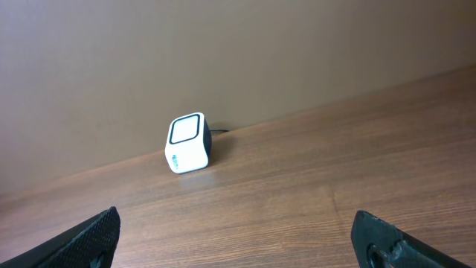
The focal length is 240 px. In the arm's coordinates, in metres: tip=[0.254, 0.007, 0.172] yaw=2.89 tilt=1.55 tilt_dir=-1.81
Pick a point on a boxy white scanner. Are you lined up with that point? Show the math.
Boxy white scanner: at (189, 138)
Going straight down, the gripper lands: below the image
Gap right in the image ~ -0.148 m
Gap up in the image ~ 0.386 m
Image right, in the arm's axes = (cos(yaw), sin(yaw)) = (cos(2.89), sin(2.89)) = (-0.969, 0.249)
Image up, in the arm's axes = (-sin(yaw), cos(yaw)) = (-0.249, -0.969)
Move = gap right * image right + gap up * image up = -0.148 * (-0.969, 0.249) + 0.386 * (-0.249, -0.969) = (0.047, -0.411) m
New position = tip + move = (0.254, 0.007) + (0.047, -0.411) = (0.301, -0.404) m
Length of the move = sqrt(0.047**2 + (-0.411)**2) = 0.414 m
Lined up (within 0.02 m)? 0.414 >= 0.02, so no
